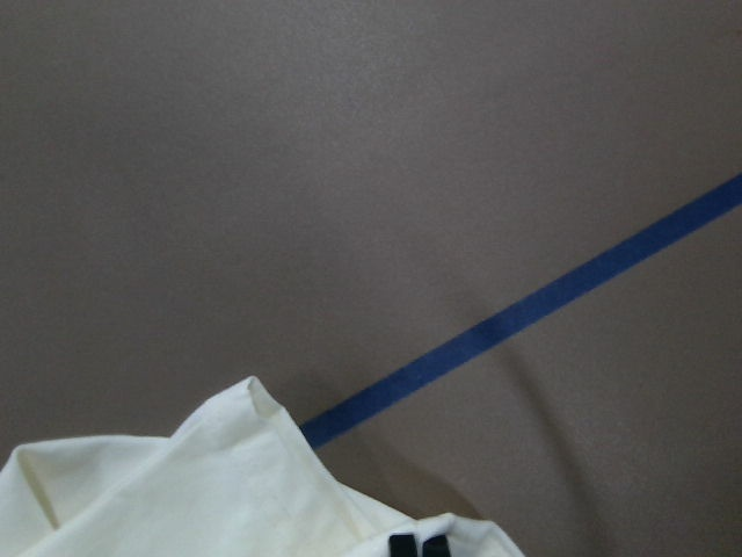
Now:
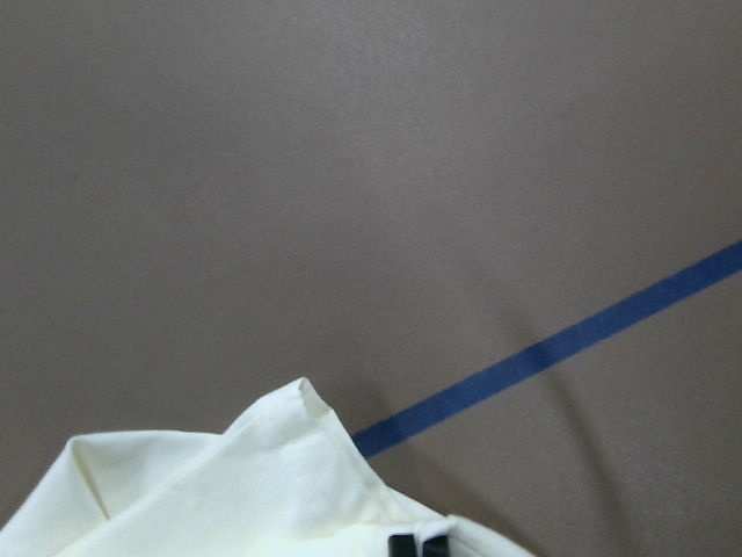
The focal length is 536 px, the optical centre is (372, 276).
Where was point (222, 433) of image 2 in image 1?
[169, 436]
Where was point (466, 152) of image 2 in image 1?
[402, 134]
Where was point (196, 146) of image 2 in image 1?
[126, 140]
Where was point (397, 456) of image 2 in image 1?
[346, 444]
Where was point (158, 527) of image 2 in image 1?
[103, 532]
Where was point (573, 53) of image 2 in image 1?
[504, 31]
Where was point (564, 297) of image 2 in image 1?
[506, 275]
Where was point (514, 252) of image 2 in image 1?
[455, 232]
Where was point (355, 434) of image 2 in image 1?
[304, 424]
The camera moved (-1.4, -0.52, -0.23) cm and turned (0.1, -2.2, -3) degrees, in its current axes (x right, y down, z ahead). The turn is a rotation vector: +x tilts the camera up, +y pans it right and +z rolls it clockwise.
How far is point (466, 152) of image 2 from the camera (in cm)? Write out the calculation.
In image 1: (402, 134)
Lens distortion: small
Corrected for the turn = (402, 134) rotated by (-0.1, 2.2, 3) degrees = (430, 137)
Parallax in x = 430 - 466 = -36 px
Pixels from centre = 430 - 372 = 58 px
Depth = (focal length * move right - pixels from centre * move ahead) / parallax = (536 * (-1.4) - 58 * (-0.23)) / (-36) = (-750.4 - (-13.34)) / (-36) = -737.06 / (-36) = 20.5 cm
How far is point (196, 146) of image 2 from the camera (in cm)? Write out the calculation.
In image 1: (126, 140)
Lens distortion: small
Corrected for the turn = (126, 140) rotated by (-0.1, 2.2, 3) degrees = (158, 131)
Parallax in x = 158 - 196 = -38 px
Pixels from centre = 158 - 372 = -214 px
Depth = (focal length * move right - pixels from centre * move ahead) / parallax = (536 * (-1.4) - (-214) * (-0.23)) / (-38) = (-750.4 - 49.22) / (-38) = -799.62 / (-38) = 21.0 cm
